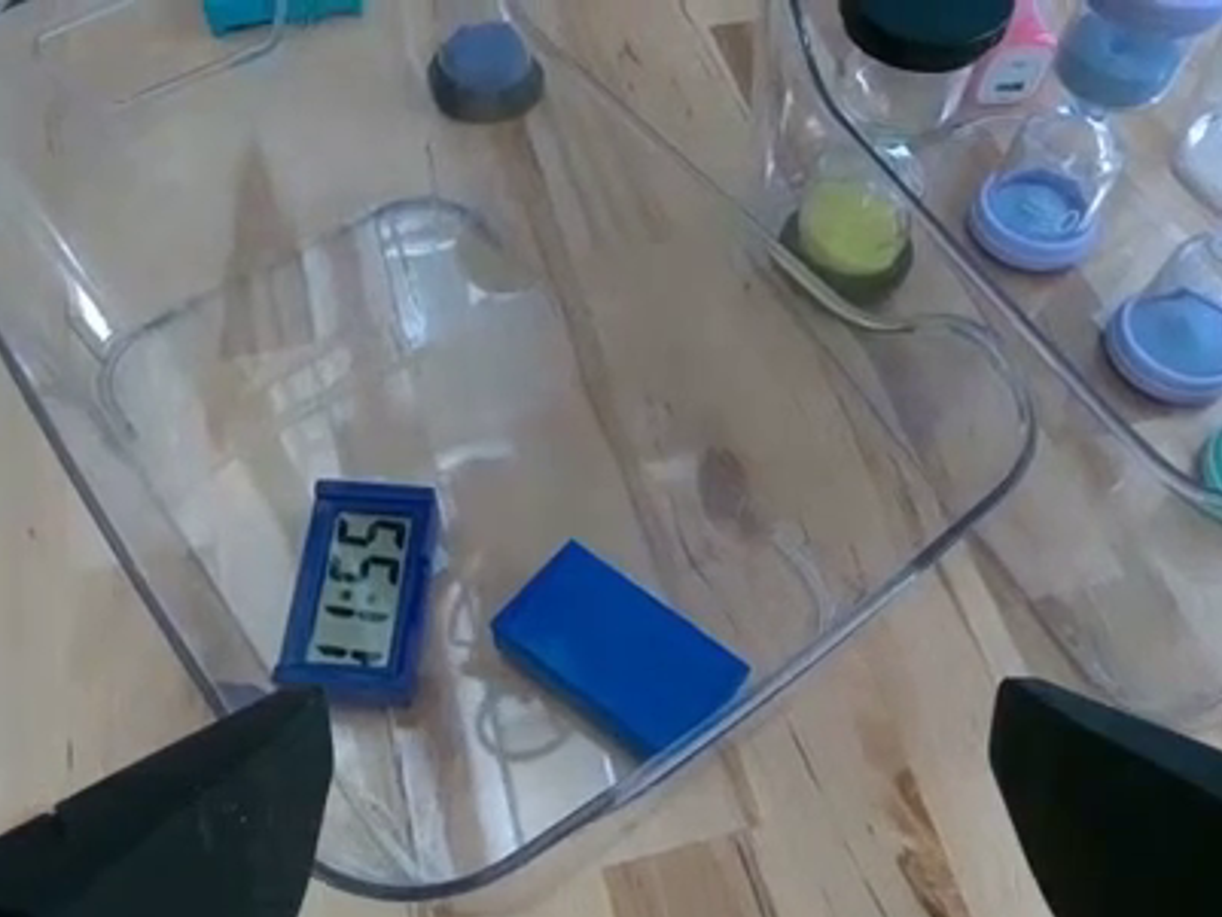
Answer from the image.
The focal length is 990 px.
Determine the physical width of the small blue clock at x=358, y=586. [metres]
0.037

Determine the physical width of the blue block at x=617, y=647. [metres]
0.036

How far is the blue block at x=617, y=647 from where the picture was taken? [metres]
0.260

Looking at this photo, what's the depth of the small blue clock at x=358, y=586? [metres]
0.269

